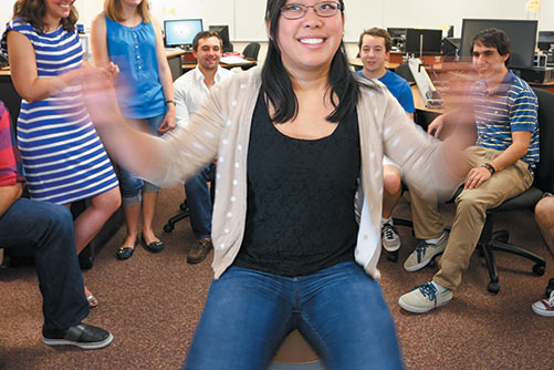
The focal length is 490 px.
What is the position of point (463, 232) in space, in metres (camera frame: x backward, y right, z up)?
(-2.33, 0.88, -0.22)

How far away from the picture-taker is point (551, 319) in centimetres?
225

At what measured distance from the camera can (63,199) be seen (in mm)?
2186

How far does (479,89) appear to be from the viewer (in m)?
1.23

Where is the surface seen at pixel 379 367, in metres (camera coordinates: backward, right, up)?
(-1.03, 0.21, -0.37)

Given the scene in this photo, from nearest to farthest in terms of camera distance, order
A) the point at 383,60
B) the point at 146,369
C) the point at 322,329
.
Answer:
the point at 322,329, the point at 146,369, the point at 383,60

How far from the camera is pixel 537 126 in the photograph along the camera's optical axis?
2.49 meters

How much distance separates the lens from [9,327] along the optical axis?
2.19 metres

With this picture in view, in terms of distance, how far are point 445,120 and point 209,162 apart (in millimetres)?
638

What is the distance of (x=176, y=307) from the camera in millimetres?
2355

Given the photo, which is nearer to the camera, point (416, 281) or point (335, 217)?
point (335, 217)

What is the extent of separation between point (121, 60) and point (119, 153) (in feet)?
4.29

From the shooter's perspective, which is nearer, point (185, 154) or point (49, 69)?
point (185, 154)

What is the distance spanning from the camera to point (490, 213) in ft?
8.68

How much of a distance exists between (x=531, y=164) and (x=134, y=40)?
2134 millimetres

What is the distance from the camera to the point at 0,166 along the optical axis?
6.04 ft

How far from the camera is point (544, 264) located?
265 centimetres

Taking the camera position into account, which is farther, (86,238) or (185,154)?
(86,238)

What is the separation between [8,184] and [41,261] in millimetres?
313

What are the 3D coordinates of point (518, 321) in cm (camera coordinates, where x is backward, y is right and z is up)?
(-224, 108, -61)

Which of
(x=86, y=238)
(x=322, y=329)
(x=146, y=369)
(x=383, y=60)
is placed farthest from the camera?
(x=383, y=60)

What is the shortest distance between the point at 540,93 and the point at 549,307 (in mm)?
1071

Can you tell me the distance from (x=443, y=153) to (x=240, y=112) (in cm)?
53
